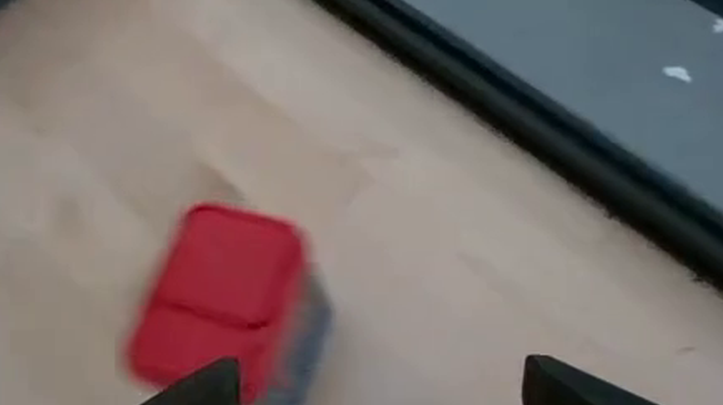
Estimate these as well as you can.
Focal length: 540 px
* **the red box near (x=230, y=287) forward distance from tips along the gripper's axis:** 64 mm
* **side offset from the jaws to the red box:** Left 42 mm
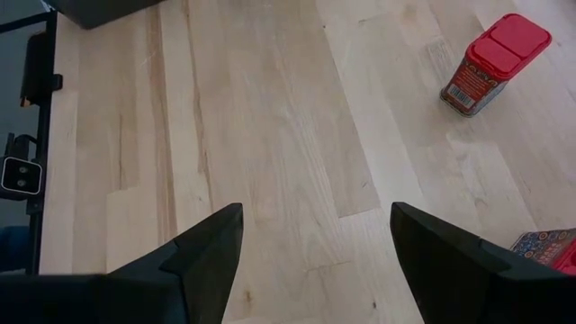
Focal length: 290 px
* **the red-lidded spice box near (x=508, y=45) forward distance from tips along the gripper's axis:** 187 mm
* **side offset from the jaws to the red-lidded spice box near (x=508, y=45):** Right 191 mm
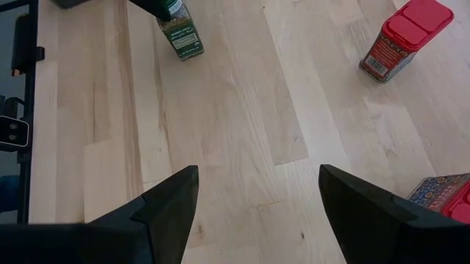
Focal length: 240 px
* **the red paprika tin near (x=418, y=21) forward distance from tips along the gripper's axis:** 186 mm
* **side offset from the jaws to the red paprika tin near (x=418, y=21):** Right 189 mm
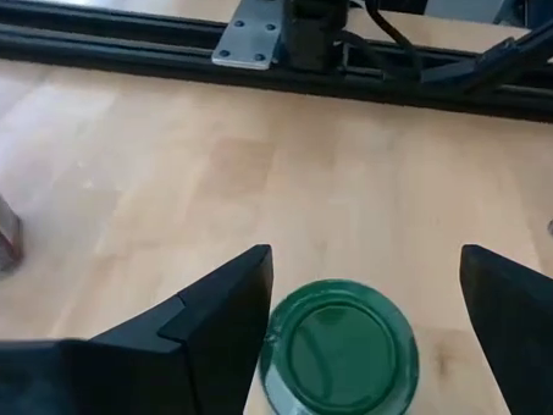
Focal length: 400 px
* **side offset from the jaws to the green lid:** Left 8 mm
